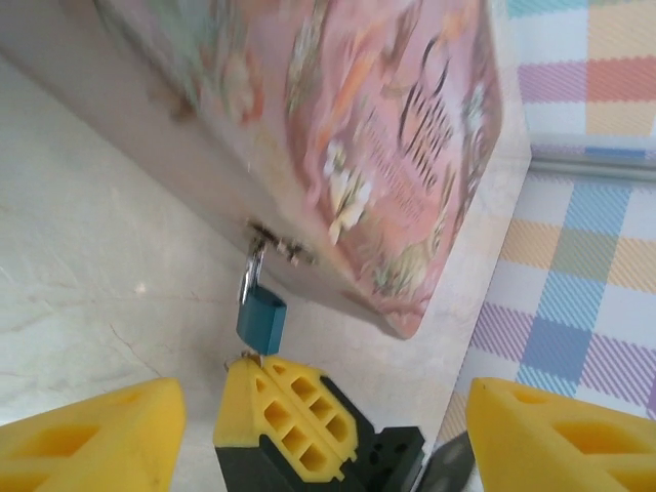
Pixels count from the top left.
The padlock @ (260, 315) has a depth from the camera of 170 millimetres.
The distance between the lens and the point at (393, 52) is 158 millimetres.
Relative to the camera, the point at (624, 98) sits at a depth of 579 millimetres.
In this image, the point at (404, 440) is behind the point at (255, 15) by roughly 98 millimetres.
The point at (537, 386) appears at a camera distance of 667 millimetres.
